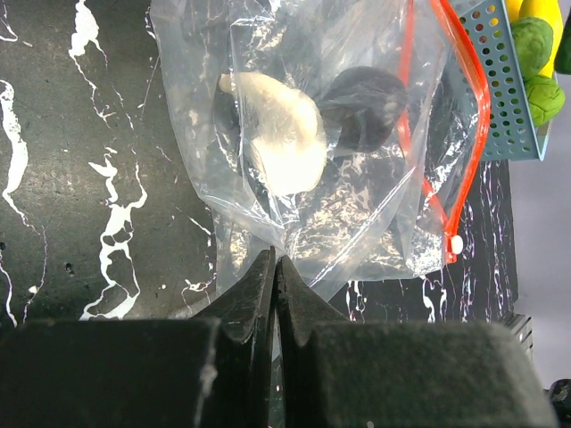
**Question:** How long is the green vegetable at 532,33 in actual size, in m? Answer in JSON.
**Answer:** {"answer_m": 0.066}

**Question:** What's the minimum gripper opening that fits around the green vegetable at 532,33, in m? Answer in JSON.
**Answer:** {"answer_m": 0.047}

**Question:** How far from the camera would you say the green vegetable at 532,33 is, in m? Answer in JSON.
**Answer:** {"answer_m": 0.415}

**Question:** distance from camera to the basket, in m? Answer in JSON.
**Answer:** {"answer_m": 0.473}

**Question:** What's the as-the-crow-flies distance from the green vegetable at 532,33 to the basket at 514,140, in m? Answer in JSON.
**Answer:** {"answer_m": 0.131}

